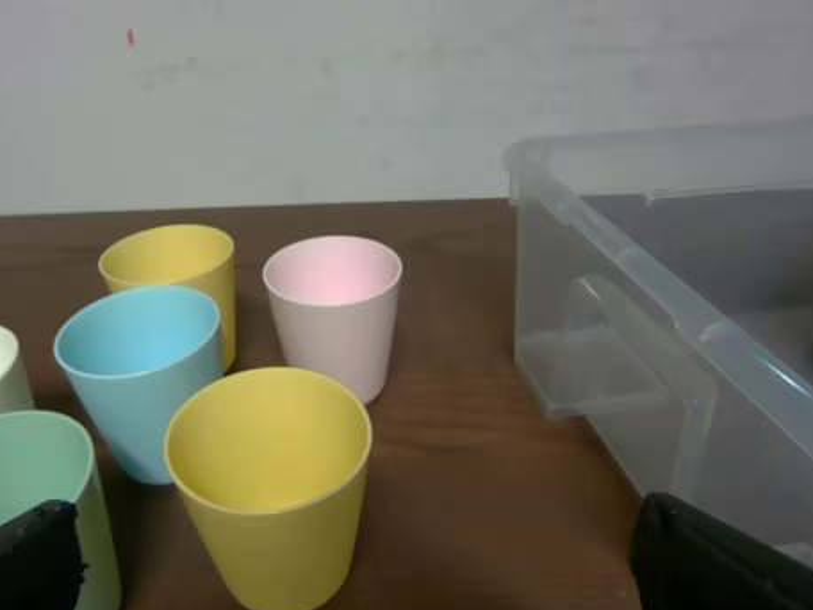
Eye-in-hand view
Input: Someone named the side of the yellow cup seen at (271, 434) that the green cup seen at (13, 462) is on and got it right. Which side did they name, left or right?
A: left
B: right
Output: A
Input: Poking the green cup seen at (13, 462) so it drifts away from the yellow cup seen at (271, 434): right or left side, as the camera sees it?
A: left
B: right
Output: B
